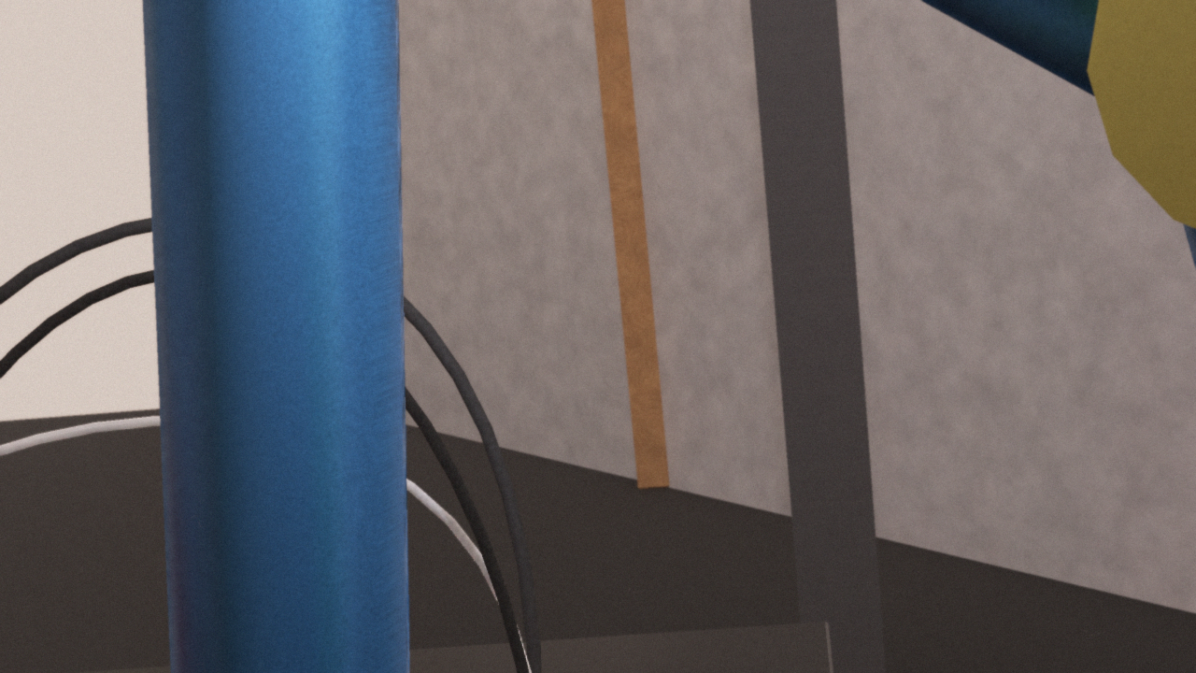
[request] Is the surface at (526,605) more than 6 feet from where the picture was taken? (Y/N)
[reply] N.
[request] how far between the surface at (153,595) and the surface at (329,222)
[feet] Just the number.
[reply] 11.0
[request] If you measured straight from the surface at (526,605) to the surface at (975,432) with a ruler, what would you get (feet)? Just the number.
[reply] 8.5
